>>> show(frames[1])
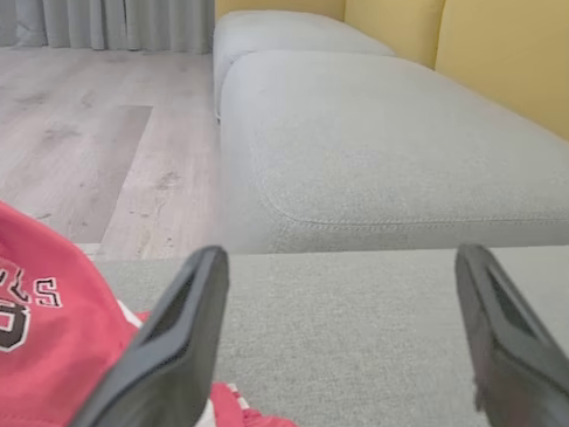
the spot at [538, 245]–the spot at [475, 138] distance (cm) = 21.8
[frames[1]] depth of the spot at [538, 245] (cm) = 64.4
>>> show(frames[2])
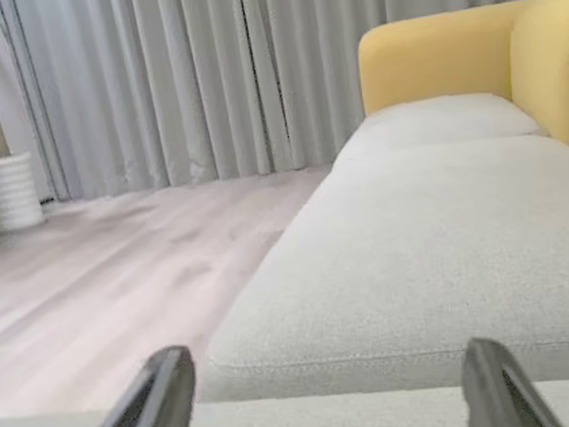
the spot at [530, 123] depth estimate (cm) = 178.3
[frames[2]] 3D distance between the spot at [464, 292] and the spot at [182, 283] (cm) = 155.0
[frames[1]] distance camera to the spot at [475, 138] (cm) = 80.5
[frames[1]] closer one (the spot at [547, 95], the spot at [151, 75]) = spot at [547, 95]
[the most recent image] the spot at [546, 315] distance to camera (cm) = 59.2
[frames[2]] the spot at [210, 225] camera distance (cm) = 283.5
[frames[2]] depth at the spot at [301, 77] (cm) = 377.3
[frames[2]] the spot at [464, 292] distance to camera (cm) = 65.0
